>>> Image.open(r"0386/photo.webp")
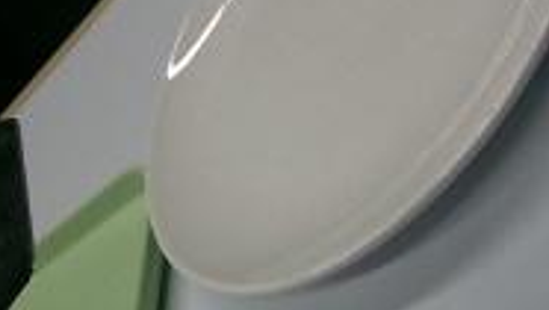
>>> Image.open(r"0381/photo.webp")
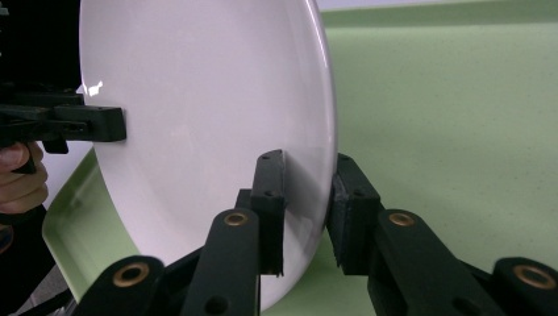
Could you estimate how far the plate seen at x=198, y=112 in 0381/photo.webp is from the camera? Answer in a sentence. The plate seen at x=198, y=112 in 0381/photo.webp sits 150 mm from the camera.
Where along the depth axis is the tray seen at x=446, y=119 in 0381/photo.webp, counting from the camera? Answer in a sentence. The distance from the camera to the tray seen at x=446, y=119 in 0381/photo.webp is 141 mm.
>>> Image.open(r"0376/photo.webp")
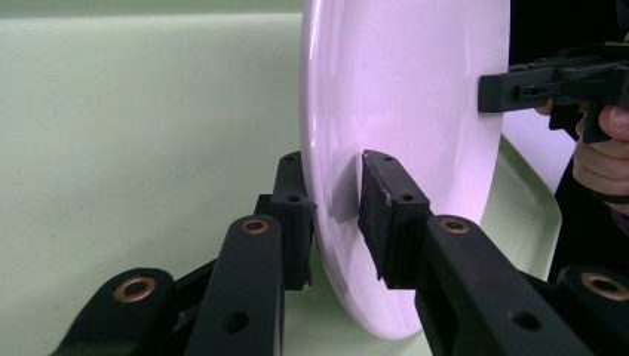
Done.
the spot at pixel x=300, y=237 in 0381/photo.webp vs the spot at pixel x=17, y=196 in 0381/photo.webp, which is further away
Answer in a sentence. In terms of distance to the camera, between the spot at pixel x=300, y=237 in 0381/photo.webp and the spot at pixel x=17, y=196 in 0381/photo.webp the larger belongs to the spot at pixel x=17, y=196 in 0381/photo.webp.
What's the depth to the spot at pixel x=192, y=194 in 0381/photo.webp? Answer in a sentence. The distance between the lens and the spot at pixel x=192, y=194 in 0381/photo.webp is 167 mm.
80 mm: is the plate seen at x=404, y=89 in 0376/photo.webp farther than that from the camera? yep
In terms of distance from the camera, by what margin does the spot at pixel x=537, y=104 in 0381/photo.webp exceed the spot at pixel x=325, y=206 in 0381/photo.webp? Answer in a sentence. The range offset of the spot at pixel x=537, y=104 in 0381/photo.webp beyond the spot at pixel x=325, y=206 in 0381/photo.webp is 44 mm.
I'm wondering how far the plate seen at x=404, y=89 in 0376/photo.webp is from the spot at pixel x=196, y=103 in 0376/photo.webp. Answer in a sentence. The estimated distance from the plate seen at x=404, y=89 in 0376/photo.webp to the spot at pixel x=196, y=103 in 0376/photo.webp is 103 mm.
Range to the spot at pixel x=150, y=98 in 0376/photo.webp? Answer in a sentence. From the look of it, the spot at pixel x=150, y=98 in 0376/photo.webp is 146 mm from the camera.
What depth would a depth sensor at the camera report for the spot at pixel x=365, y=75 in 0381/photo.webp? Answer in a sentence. The spot at pixel x=365, y=75 in 0381/photo.webp lies at roughly 179 mm from the camera.
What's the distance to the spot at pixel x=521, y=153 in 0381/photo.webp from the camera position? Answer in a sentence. The camera's distance to the spot at pixel x=521, y=153 in 0381/photo.webp comes out to 119 mm.
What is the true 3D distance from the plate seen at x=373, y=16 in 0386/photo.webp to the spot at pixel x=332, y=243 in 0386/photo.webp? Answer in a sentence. The direct distance between the plate seen at x=373, y=16 in 0386/photo.webp and the spot at pixel x=332, y=243 in 0386/photo.webp works out to 88 mm.
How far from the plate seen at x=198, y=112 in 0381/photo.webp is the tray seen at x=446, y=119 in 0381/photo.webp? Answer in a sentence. The plate seen at x=198, y=112 in 0381/photo.webp lies at a distance from the tray seen at x=446, y=119 in 0381/photo.webp of about 126 mm.
